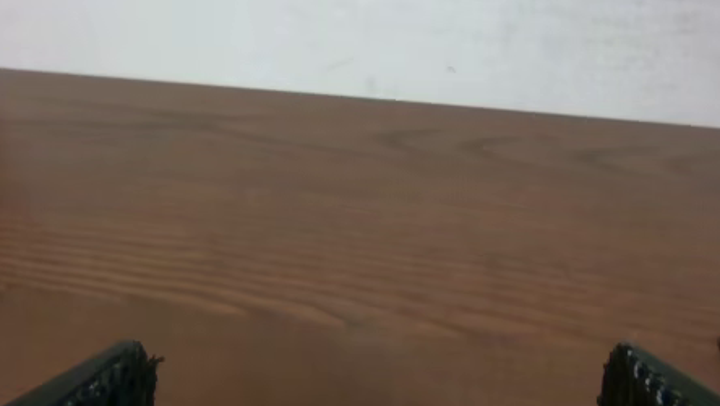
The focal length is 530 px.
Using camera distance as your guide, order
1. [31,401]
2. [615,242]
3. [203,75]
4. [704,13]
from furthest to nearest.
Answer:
1. [203,75]
2. [704,13]
3. [615,242]
4. [31,401]

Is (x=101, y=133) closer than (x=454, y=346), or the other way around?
(x=454, y=346)

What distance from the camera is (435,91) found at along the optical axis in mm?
617

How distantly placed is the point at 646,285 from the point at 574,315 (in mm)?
70

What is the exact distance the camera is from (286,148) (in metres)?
0.517

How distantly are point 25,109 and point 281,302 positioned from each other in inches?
16.66

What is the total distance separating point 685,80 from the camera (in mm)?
568

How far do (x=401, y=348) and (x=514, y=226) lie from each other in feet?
0.521

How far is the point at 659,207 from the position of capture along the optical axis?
17.58 inches

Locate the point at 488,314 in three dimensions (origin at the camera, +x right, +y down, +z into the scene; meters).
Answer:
(0.084, 0.072, 0.340)

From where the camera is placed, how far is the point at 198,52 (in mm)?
633

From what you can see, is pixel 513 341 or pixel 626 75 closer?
pixel 513 341

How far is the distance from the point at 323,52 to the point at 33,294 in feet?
1.284

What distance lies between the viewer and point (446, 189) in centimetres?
46.4

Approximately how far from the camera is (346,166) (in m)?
0.493

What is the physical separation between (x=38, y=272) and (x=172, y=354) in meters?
0.130

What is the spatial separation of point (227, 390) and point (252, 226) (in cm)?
14.8

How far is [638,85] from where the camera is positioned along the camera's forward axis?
1.899ft

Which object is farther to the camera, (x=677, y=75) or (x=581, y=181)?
(x=677, y=75)

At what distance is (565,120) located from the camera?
590mm

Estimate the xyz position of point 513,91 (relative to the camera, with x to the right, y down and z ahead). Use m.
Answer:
(0.179, -0.129, 0.603)

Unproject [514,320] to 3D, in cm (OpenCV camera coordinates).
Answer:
(9.9, 7.5, 33.5)

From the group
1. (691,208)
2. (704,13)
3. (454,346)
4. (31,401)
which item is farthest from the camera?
(704,13)
